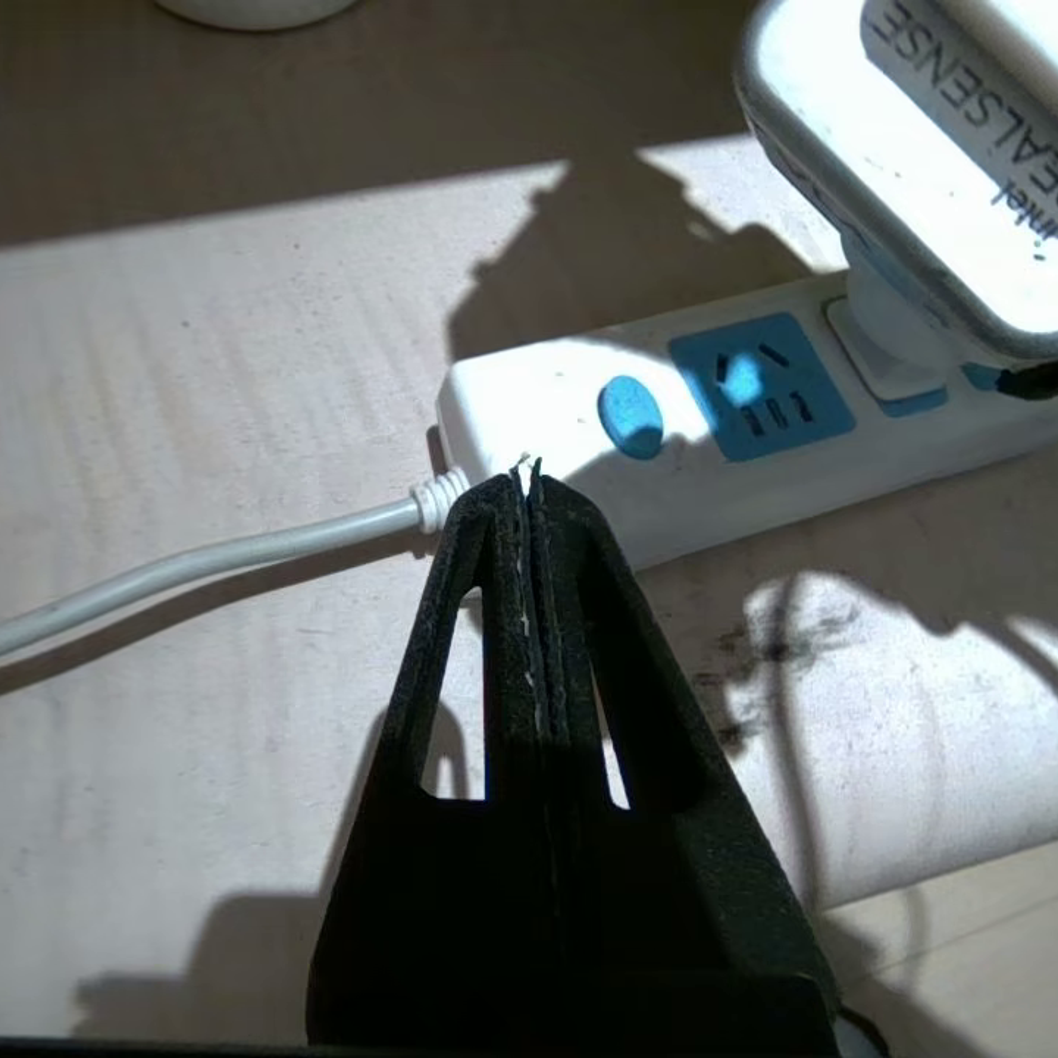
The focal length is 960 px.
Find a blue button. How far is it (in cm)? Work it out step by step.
Location: (629, 409)
Edges: (612, 379), (651, 457)
Apparent span = sqrt((651 - 612)^2 + (457 - 379)^2) = 87 px
Actual span ≈ 1.9 cm
Distance = focal length * actual span / apparent span = 960 * 1.9 / 87 = 21.0 cm
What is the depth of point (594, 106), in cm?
30.2
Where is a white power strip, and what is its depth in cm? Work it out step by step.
Location: (707, 413)
Edges: (752, 294), (804, 517)
Apparent span = sqrt((804 - 752)^2 + (517 - 294)^2) = 229 px
Actual span ≈ 5.4 cm
Distance = focal length * actual span / apparent span = 960 * 5.4 / 229 = 22.6 cm
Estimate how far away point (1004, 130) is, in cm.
11.2
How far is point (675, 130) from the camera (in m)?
0.301
